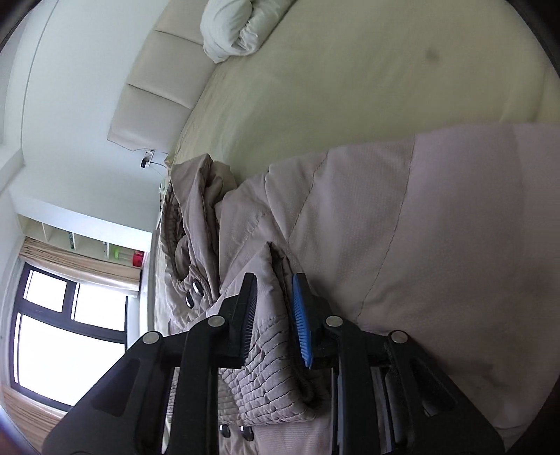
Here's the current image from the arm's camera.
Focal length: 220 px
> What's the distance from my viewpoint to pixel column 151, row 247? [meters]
roughly 1.7 metres
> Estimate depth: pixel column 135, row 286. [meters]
roughly 2.1 metres
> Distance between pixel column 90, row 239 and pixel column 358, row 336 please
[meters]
roughly 2.9 metres
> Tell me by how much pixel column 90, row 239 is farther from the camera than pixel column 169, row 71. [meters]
roughly 0.9 metres
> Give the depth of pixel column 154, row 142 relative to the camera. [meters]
roughly 1.4 metres
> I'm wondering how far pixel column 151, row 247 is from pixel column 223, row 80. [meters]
roughly 1.6 metres
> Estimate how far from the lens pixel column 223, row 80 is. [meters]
roughly 0.6 metres
